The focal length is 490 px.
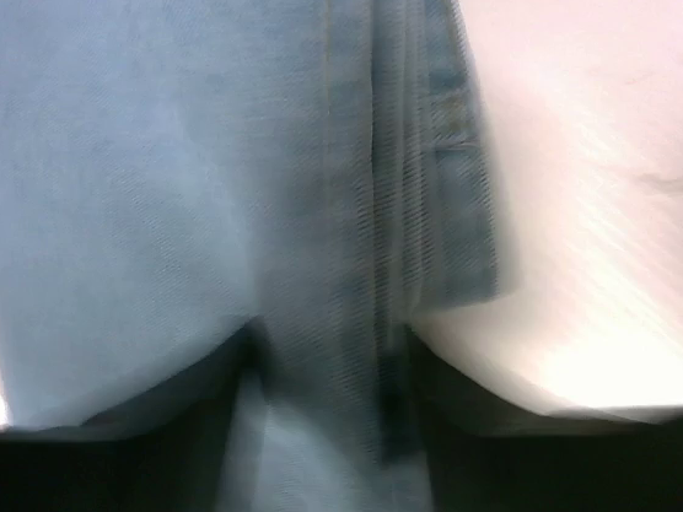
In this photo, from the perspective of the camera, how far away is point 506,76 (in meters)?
0.116

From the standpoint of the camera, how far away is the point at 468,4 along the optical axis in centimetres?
11.5

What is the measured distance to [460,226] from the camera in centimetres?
12.7

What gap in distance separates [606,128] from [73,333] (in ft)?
0.601

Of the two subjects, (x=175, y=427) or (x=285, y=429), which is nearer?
(x=175, y=427)

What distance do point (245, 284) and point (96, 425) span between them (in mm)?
70

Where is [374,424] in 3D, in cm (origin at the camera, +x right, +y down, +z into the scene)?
(0.9, 4.5, 12.9)

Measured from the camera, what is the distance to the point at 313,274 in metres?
0.128

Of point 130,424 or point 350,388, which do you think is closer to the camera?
point 130,424

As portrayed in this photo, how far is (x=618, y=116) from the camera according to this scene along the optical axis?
10.8 centimetres

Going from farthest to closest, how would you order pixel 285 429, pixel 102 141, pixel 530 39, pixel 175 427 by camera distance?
1. pixel 102 141
2. pixel 285 429
3. pixel 530 39
4. pixel 175 427

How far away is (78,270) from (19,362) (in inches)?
2.33

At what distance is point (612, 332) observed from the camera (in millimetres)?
121

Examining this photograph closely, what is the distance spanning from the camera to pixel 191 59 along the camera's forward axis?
139 millimetres

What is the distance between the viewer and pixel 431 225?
0.127 m

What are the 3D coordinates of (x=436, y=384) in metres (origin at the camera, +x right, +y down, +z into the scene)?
(0.018, 0.024, 0.089)

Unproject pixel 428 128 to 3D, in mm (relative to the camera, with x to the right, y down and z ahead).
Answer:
(22, -32, 122)

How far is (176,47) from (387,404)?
0.383ft

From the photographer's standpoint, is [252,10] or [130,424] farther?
[252,10]

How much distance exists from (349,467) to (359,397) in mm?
22

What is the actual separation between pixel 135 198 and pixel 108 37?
51 millimetres

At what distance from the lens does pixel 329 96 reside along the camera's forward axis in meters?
0.123

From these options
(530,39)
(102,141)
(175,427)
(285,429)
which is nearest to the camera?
(175,427)
